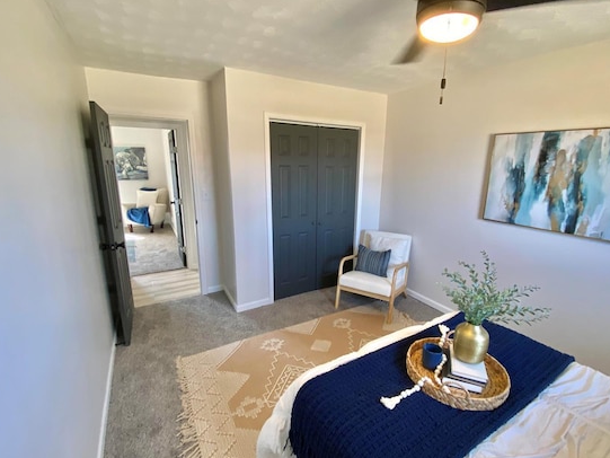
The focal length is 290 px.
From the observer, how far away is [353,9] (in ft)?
5.32

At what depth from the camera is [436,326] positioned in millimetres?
1712

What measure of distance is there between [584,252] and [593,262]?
3.3 inches

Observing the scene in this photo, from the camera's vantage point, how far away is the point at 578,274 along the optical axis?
6.86 ft

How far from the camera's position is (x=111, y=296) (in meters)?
2.68

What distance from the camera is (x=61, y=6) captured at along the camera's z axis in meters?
1.67

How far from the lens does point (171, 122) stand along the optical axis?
3192mm

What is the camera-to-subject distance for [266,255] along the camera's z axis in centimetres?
325

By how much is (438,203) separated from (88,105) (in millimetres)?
3445

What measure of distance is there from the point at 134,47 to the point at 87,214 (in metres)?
1.30

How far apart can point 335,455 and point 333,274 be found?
2821 mm

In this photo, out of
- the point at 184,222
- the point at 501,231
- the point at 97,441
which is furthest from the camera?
the point at 184,222

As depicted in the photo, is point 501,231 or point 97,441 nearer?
point 97,441

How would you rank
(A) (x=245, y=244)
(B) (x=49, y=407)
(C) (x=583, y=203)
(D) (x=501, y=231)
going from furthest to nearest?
(A) (x=245, y=244), (D) (x=501, y=231), (C) (x=583, y=203), (B) (x=49, y=407)

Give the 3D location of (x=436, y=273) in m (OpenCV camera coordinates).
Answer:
(1.47, 0.49, 3.15)

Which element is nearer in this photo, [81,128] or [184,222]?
[81,128]

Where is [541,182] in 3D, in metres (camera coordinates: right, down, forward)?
(1.87, -0.37, 2.20)

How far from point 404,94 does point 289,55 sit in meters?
1.61

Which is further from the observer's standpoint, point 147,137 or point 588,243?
point 147,137

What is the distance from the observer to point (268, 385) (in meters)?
2.13

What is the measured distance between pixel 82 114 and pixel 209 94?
1.23 m

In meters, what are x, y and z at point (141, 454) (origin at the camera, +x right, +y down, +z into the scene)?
(-0.90, 1.25, 1.66)

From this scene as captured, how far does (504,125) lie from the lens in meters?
2.44
